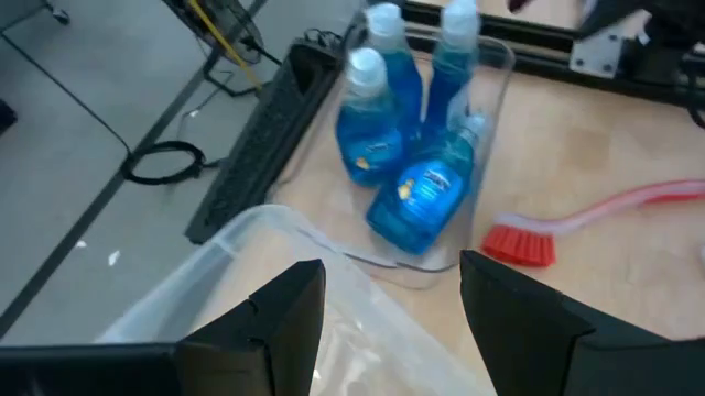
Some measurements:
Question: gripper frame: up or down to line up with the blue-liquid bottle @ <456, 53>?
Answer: You'd move up.

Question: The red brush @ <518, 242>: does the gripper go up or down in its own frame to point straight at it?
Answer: It's down.

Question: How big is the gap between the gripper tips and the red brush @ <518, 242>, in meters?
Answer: Around 0.272 m to the red brush @ <518, 242>.

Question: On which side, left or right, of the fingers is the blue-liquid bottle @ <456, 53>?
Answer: The answer is right.

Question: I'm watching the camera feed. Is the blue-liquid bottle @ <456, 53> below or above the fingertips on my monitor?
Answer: The blue-liquid bottle @ <456, 53> appears above the fingertips in the photo.

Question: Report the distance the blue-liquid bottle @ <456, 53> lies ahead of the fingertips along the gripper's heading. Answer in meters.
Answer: 0.239 m forward.

